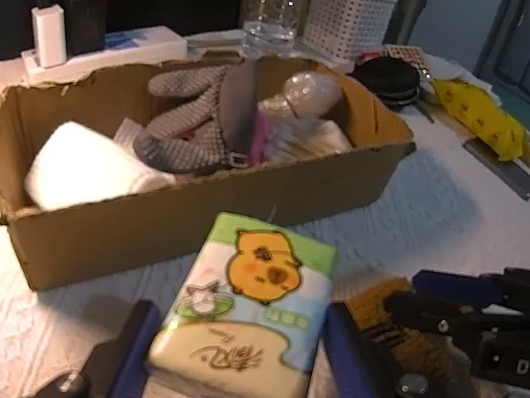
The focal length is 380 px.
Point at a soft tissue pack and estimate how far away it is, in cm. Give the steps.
Location: (251, 311)
Opposite edges: (179, 292), (319, 340)
Size in pixels = √((319 - 179)² + (340 - 292)²) = 148 px
Actual size ≈ 4.4 cm
Distance from the camera = focal length × actual size / size in pixels = 380 × 4.4 / 148 = 11.3 cm
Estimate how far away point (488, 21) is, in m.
1.538
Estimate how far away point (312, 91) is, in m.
0.270
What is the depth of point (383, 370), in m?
0.083
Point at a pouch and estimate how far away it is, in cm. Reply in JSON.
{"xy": [370, 311], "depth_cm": 18.9}
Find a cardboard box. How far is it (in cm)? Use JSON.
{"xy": [204, 206], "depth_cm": 18.6}
